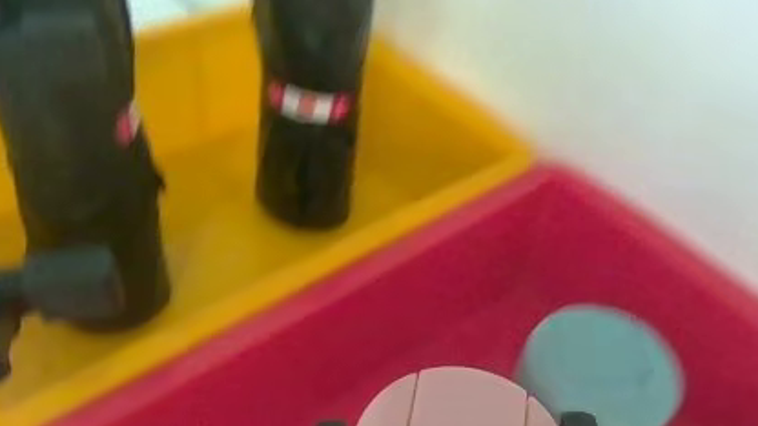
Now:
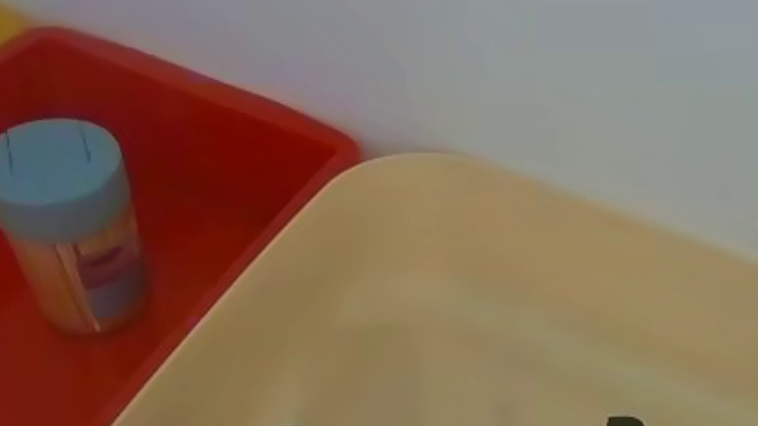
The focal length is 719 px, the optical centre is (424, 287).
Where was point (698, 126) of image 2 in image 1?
out of view
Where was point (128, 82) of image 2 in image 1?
[635, 255]
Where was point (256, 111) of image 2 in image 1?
out of view
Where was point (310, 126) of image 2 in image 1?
out of view
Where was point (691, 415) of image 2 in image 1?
out of view
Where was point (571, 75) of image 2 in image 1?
out of view
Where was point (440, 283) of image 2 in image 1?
out of view
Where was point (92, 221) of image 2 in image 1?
out of view
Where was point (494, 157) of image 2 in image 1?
out of view
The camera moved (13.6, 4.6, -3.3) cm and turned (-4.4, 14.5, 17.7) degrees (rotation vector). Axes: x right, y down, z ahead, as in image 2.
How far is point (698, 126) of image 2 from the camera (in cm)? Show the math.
In image 1: out of view, so can't triangulate
Depth ≈ 25.9 cm
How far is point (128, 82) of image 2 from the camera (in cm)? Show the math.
In image 1: (635, 255)
Lens distortion: small
With the camera's turn undone = (635, 255) rotated by (4.4, -14.5, -17.7) degrees = (424, 169)
Disparity in x = 424 - 128 = 296 px
Pixels from centre = 424 - 424 = 0 px
Depth = (focal length * move right - pixels from centre * move ahead) / disparity = (719 * 13.6 - 0 * (-3.3)) / 296 = (9778.4 - 0) / 296 = 9778.4 / 296 = 33.0 cm
